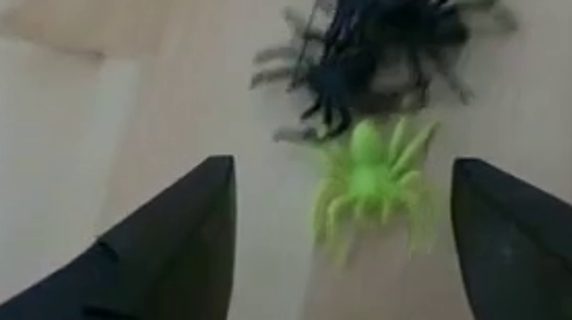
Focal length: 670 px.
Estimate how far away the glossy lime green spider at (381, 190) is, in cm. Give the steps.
Real size ≈ 2.2 cm
Endpoints: (317, 187), (431, 193)
Size in the image = √((431 - 317)² + (193 - 187)²) = 114 px
Distance from the camera = focal length × real size / size in the image = 670 × 2.2 / 114 = 12.9 cm
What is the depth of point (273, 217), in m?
0.130
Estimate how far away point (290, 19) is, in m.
0.146
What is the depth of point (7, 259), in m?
0.136
